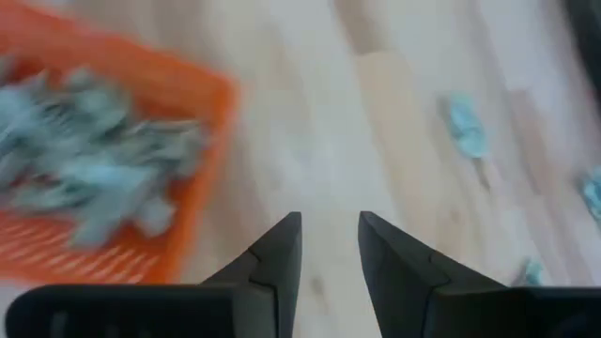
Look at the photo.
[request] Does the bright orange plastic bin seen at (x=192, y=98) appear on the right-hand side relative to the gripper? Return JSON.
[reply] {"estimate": false}
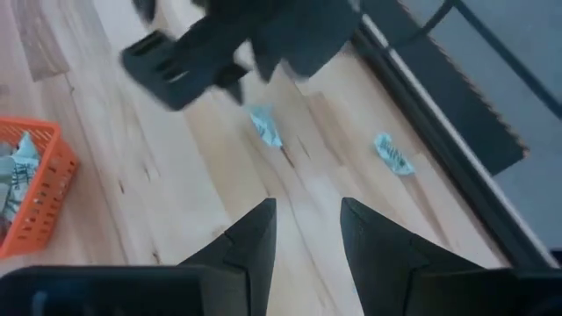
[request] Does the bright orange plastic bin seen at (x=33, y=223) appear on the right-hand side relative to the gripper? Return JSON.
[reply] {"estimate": false}
